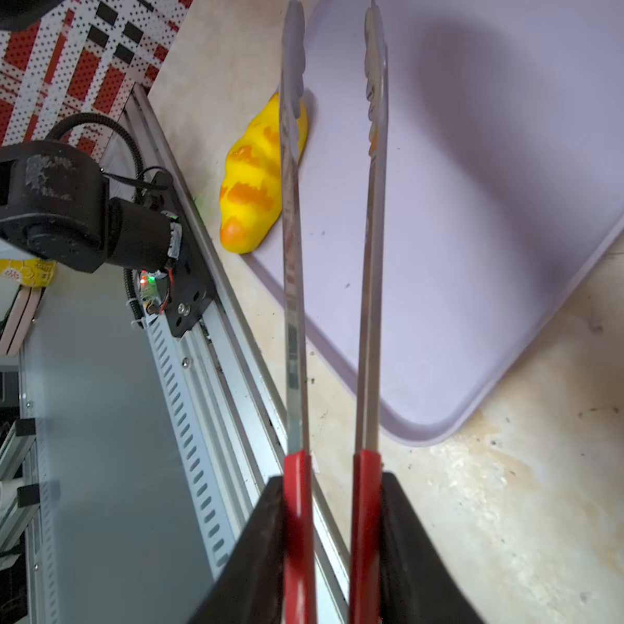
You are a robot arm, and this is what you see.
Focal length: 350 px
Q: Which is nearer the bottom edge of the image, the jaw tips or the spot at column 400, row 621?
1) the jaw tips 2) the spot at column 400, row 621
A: 2
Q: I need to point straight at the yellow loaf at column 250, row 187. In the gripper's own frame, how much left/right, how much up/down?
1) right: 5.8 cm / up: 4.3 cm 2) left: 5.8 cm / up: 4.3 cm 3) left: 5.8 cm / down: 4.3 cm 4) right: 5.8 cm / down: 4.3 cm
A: 2
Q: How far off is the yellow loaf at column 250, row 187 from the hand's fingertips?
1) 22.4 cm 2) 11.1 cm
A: 1
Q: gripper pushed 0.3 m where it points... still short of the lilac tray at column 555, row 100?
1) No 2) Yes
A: 1
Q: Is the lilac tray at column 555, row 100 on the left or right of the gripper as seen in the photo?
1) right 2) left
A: 1
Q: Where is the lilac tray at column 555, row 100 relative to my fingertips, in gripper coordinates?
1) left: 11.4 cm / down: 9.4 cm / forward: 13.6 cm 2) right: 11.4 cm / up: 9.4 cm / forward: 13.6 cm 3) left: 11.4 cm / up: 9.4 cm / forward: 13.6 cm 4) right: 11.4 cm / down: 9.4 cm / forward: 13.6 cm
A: 2
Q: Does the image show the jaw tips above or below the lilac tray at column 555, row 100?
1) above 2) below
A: 2
